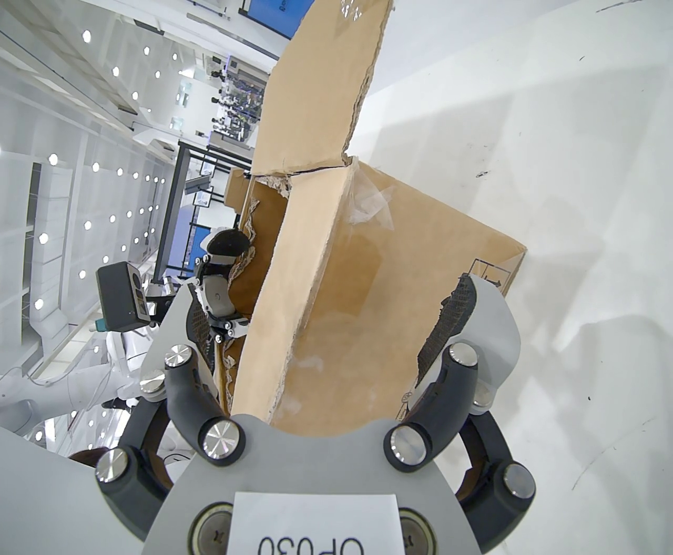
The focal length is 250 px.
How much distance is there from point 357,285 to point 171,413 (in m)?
0.099

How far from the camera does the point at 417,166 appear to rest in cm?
29.4

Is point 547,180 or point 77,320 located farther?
point 77,320

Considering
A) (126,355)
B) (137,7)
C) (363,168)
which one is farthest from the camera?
(137,7)

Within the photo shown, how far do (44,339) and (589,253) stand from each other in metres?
6.313

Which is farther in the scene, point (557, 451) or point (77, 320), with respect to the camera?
point (77, 320)

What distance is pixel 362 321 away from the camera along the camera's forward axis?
0.485ft

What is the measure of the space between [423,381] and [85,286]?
679.8 centimetres

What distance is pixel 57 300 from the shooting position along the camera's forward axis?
14.205ft

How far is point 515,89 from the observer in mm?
197

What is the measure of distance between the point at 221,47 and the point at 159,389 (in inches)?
183.97

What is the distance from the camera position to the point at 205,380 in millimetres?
80

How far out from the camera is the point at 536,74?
181 mm

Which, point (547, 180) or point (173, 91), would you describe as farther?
point (173, 91)

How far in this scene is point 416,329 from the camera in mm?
163

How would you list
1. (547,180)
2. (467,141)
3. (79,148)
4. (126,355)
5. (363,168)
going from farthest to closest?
(79,148)
(126,355)
(467,141)
(547,180)
(363,168)

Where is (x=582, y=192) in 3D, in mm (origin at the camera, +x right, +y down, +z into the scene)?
(170, -50, 146)

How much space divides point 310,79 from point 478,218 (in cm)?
17.3

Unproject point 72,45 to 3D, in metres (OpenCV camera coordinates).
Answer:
(-3.560, -3.221, 3.133)

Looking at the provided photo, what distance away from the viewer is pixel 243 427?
2.45 inches

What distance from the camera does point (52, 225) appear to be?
4.035 metres

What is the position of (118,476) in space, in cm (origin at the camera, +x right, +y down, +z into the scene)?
(-5.1, 5.2, 5.8)

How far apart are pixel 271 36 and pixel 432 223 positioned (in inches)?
187.38
